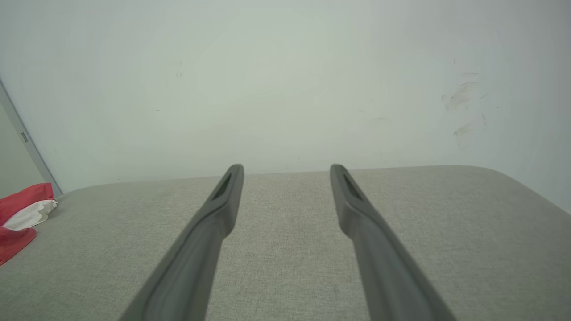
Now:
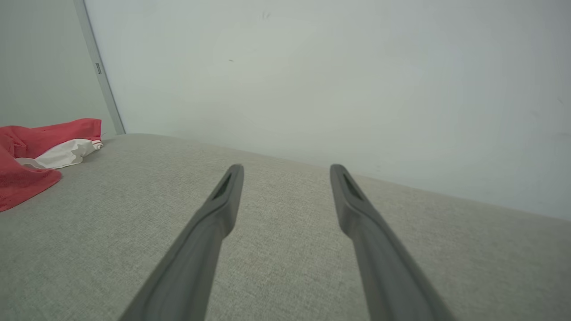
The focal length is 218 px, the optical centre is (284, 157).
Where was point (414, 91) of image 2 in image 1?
[292, 111]
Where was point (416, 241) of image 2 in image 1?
[290, 198]
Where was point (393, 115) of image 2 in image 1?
[285, 128]
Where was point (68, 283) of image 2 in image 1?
[86, 277]
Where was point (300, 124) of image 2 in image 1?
[225, 148]
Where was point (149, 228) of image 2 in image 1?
[128, 237]
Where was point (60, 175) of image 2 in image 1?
[36, 231]
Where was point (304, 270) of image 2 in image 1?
hidden
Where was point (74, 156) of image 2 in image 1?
[40, 215]
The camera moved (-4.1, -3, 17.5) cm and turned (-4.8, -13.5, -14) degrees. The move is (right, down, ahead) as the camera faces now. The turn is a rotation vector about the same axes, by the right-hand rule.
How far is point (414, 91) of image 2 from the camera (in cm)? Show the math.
Same point in image 1: (292, 111)
Lens distortion: small
Without the rotation = (292, 111) rotated by (4.8, 13.5, 14) degrees = (359, 99)
Shift in x = 359 - 414 = -55 px
Pixels from centre = 359 - 284 = 75 px
Depth = (focal length * move right - pixels from centre * move ahead) / shift = (218 * (-4.1) - 75 * 17.5) / (-55) = (-893.8 - 1312.5) / (-55) = -2206.3 / (-55) = 40.1 cm
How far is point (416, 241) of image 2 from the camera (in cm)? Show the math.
Same point in image 1: (290, 198)
Lens distortion: small
Without the rotation = (290, 198) rotated by (4.8, 13.5, 14) degrees = (334, 187)
Shift in x = 334 - 416 = -82 px
Pixels from centre = 334 - 284 = 50 px
Depth = (focal length * move right - pixels from centre * move ahead) / shift = (218 * (-4.1) - 50 * 17.5) / (-82) = (-893.8 - 875) / (-82) = -1768.8 / (-82) = 21.6 cm
